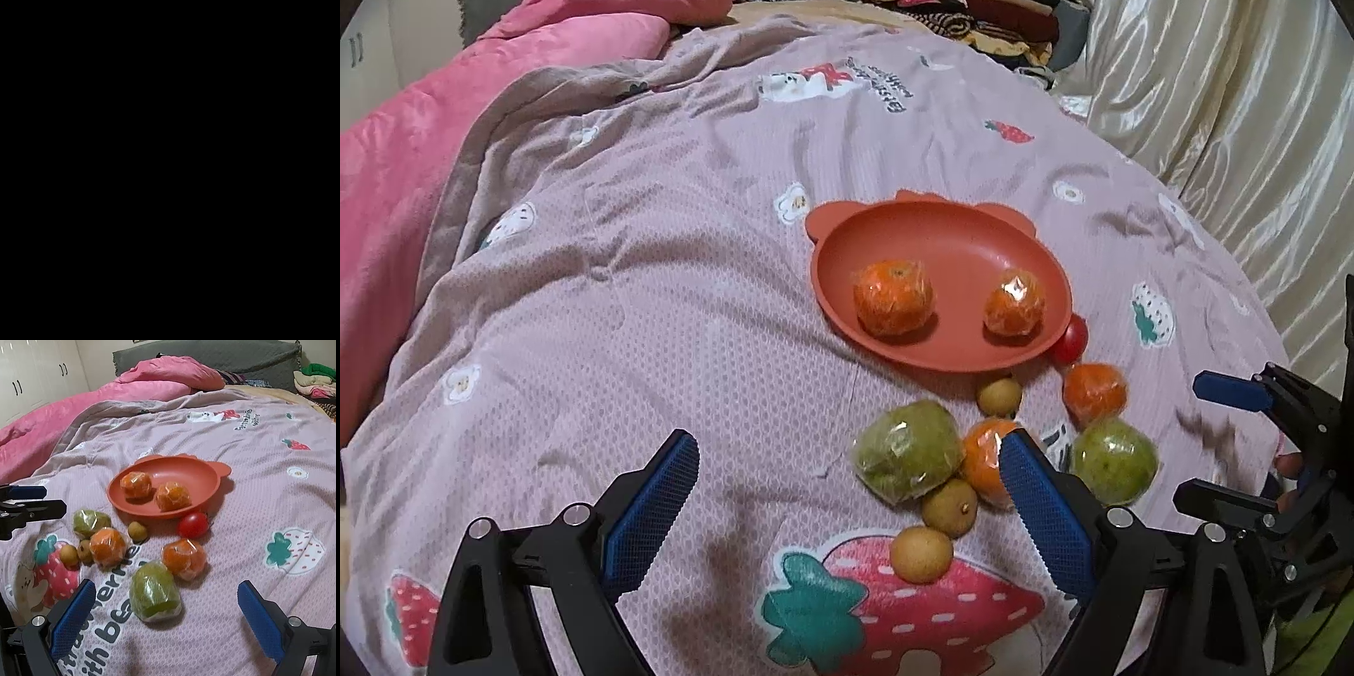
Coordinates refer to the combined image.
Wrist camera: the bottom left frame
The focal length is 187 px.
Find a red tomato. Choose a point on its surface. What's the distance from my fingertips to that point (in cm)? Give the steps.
Where the fingertips would meet: at (167, 583), depth ≈ 12.9 cm
Red tomato: at (193, 525), depth ≈ 18.1 cm
Ahead = object depth - fingertip depth = 18.1 - 12.9 = 5.2 cm
Right of the fingertips ≈ 2.6 cm
Down from the fingertips ≈ -4.3 cm
Total distance = sqrt(ahead^2 + right^2 + down^2) = sqrt(5.2^2 + 2.6^2 + (-4.3)^2) = 7.2 cm
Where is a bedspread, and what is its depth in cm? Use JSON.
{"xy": [275, 514], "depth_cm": 18.1}
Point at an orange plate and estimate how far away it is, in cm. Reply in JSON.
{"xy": [199, 474], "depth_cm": 24.8}
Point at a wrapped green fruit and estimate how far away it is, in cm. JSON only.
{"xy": [153, 593], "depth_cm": 13.6}
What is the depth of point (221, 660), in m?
0.114
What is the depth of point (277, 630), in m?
0.062
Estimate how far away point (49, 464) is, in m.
0.388
